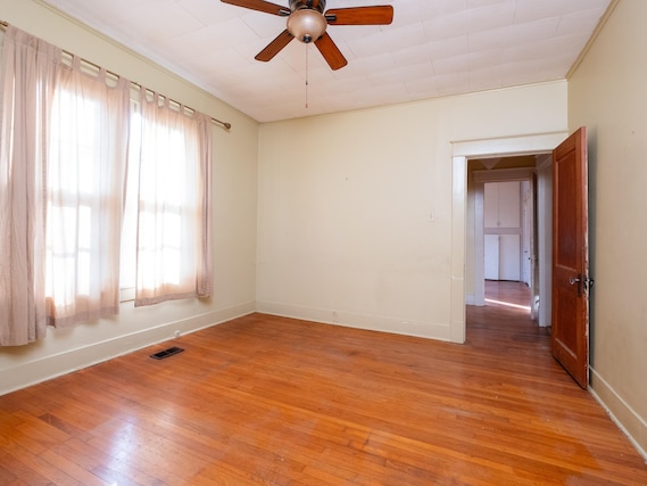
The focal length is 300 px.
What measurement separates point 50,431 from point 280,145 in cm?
415

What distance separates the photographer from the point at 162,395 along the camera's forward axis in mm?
2274

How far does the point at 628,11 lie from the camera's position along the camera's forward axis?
2.09 metres

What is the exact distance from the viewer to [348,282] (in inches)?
169

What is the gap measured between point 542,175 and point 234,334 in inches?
190

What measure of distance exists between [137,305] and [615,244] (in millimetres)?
4200

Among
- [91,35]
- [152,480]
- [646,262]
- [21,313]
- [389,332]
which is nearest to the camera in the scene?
[152,480]

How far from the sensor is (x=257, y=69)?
3286mm

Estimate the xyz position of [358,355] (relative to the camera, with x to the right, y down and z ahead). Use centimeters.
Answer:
(37, 120, 319)

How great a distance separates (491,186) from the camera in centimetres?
896

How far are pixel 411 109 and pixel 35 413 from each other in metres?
4.65

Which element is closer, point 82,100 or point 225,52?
point 82,100

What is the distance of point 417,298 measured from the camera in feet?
12.8

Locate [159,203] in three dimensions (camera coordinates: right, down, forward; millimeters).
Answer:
(-1812, -442, 3263)

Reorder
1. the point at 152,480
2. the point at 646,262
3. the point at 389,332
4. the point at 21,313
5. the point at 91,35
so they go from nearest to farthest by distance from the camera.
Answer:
the point at 152,480
the point at 646,262
the point at 21,313
the point at 91,35
the point at 389,332

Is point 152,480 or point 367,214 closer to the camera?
point 152,480

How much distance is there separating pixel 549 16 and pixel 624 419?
299cm

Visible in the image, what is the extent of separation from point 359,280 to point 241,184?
2.30 m

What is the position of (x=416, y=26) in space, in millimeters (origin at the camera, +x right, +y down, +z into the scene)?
(796, -1849, 2563)

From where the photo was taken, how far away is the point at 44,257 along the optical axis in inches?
91.7

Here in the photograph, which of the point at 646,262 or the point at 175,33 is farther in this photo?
the point at 175,33

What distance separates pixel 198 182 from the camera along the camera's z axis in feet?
12.2

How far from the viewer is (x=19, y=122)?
7.12ft
